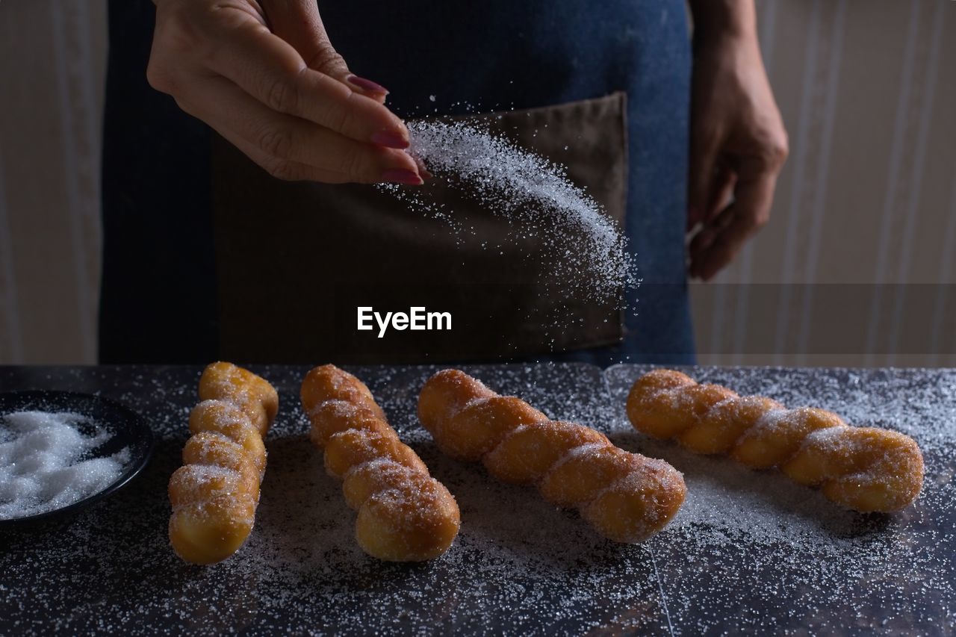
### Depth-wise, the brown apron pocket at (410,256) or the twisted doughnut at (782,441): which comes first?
the twisted doughnut

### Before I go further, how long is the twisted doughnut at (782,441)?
15.9 cm

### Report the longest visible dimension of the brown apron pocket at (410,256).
25.5 cm

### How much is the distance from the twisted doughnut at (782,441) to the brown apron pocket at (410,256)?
26.3 cm

